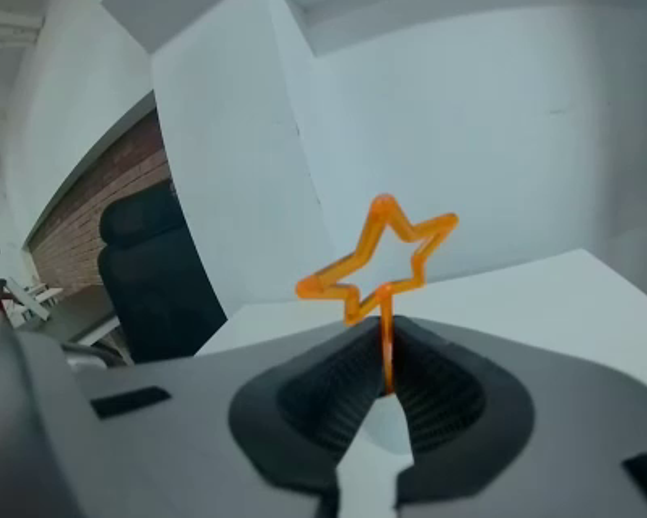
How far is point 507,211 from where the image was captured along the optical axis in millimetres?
493

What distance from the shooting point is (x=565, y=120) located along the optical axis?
335mm

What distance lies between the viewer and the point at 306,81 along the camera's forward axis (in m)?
0.454

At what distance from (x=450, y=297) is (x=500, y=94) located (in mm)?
480

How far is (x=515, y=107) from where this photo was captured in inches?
14.85

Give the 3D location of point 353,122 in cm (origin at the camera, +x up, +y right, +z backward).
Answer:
(33.5, 6.3, -54.1)

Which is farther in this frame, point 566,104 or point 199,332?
point 199,332

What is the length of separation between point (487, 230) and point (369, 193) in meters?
0.329

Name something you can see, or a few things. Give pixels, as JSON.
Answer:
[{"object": "star", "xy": [377, 253]}]

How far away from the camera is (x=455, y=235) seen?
57.1 centimetres

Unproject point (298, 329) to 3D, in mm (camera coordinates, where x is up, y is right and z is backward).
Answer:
(-133, -49, -482)

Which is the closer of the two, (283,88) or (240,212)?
(283,88)

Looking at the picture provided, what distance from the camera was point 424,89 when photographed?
0.443m

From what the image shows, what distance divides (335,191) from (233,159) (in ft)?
0.769

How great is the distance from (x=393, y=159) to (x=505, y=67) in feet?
1.196

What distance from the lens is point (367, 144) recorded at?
553mm

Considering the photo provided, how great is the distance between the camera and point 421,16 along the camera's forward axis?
0.363 m

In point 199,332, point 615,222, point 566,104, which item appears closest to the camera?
point 566,104
